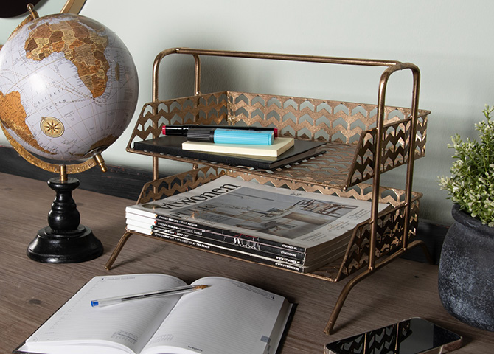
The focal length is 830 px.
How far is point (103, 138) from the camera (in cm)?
108.2
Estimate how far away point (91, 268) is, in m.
1.095
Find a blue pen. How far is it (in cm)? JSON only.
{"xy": [231, 136], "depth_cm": 100.4}
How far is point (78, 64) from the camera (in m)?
1.028
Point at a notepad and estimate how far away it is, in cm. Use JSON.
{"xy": [242, 148], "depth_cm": 98.0}
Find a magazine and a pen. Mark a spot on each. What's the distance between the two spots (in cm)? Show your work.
Magazine: pixel (263, 215), depth ≈ 106.4 cm
Pen: pixel (147, 296), depth ≈ 96.1 cm
Offset across the image ≈ 16.2 cm
Depth offset = 106.4 − 96.1 = 10.3 cm
Total distance = √(offset across the image² + depth offset²) = √(16.2² + 10.3²) = 19.2 cm
